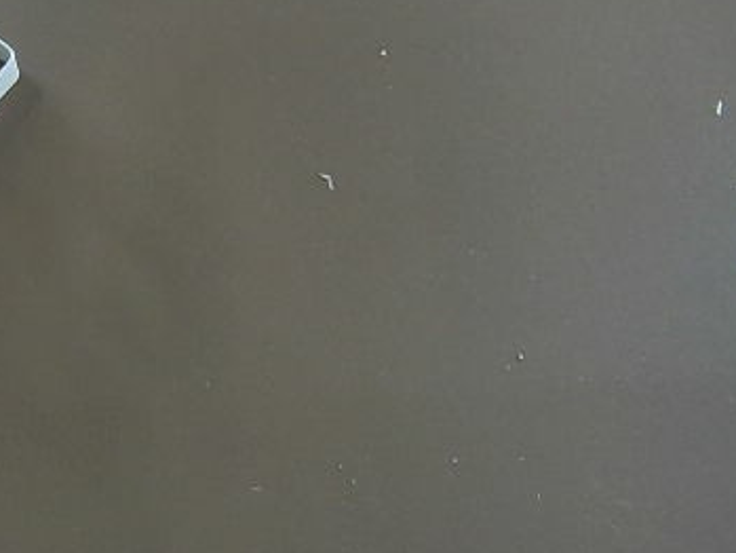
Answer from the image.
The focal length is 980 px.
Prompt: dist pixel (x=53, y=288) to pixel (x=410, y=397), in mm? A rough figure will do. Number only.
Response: 139

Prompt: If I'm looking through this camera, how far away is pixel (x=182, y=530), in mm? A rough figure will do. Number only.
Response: 340

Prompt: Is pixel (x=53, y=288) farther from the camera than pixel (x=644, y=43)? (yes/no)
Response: No

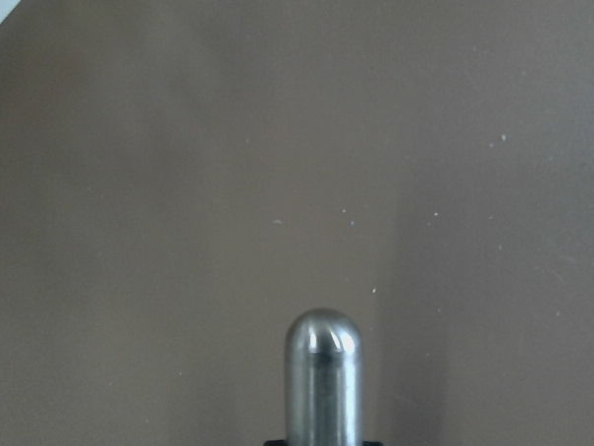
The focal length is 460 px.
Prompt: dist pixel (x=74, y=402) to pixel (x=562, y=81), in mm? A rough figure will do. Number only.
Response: 278

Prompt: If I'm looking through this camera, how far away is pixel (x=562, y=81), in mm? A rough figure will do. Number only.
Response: 218

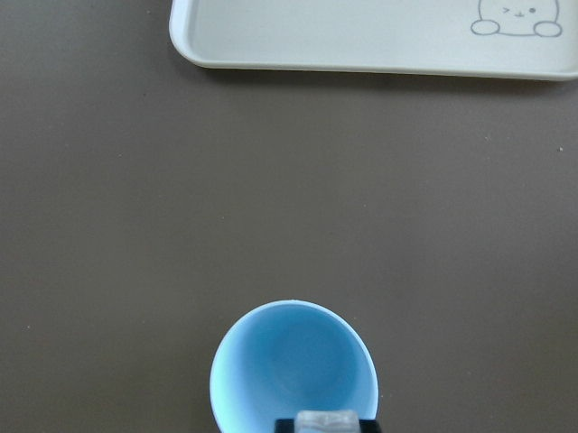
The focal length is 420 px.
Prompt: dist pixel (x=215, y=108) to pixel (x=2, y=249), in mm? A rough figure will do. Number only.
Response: 191

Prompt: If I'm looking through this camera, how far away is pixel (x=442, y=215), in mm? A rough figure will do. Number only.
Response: 276

